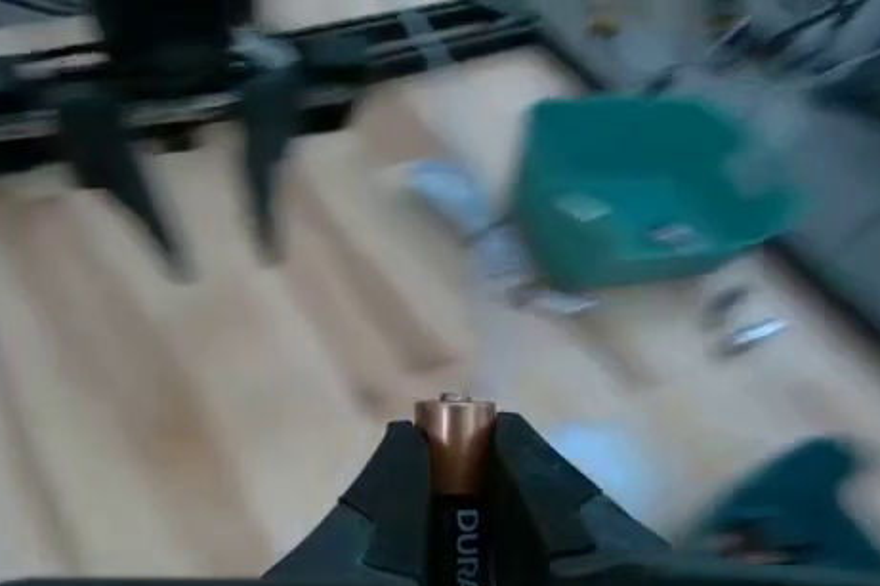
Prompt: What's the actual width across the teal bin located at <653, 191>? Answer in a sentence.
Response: Measured across, the teal bin located at <653, 191> comes to 21.9 cm.

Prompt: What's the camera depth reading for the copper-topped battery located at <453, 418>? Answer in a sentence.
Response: The estimated depth of the copper-topped battery located at <453, 418> from the camera is 9.4 cm.

